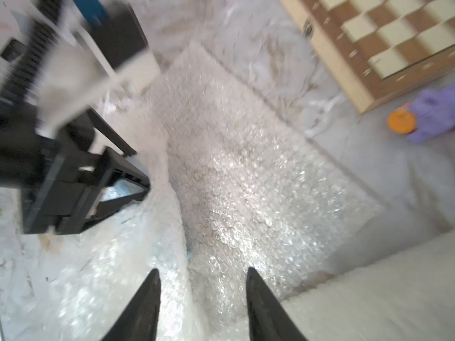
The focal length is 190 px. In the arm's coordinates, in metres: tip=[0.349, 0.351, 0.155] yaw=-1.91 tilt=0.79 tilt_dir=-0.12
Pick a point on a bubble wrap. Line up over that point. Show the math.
Bubble wrap: at (272, 206)
Spot straight below the gripper: (228, 253)
Offset right in the image ≈ 0.053 m
Offset up in the image ≈ 0.049 m
Image right, in the arm's axes = (cos(yaw), sin(yaw)) = (cos(-1.91), sin(-1.91)) = (-0.333, -0.943)
Image up, in the arm's axes = (-sin(yaw), cos(yaw)) = (0.943, -0.333)
Move = offset right × image right + offset up × image up = 0.053 × (-0.333, -0.943) + 0.049 × (0.943, -0.333) = (0.029, -0.066) m
Goal = tip + move = (0.349, 0.351) + (0.029, -0.066) = (0.378, 0.285) m
Length of the move = √(0.029² + (-0.066)²) = 0.072 m
Lined up before the move (within 0.02 m)? 0.072 ≥ 0.02, so no
